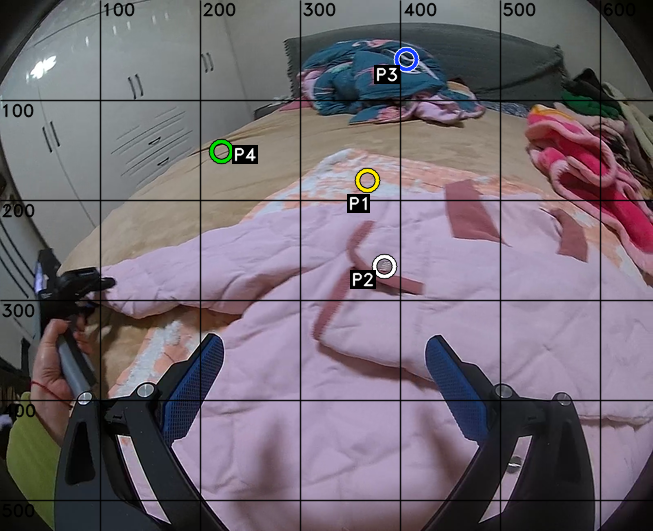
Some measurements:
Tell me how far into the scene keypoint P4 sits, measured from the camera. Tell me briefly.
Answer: 89.2 centimeters, roughly.
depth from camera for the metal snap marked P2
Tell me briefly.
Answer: 21.5 centimeters or so.
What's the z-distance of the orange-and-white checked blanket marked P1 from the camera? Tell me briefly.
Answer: I'd say 44.4 centimeters.
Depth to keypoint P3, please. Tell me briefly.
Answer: It's about 83.3 centimeters away.
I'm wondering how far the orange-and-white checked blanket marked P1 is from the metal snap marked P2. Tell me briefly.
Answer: About 28.1 centimeters, straight-line.
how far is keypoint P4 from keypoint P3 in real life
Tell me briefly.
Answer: Looks like 96.4 centimeters.
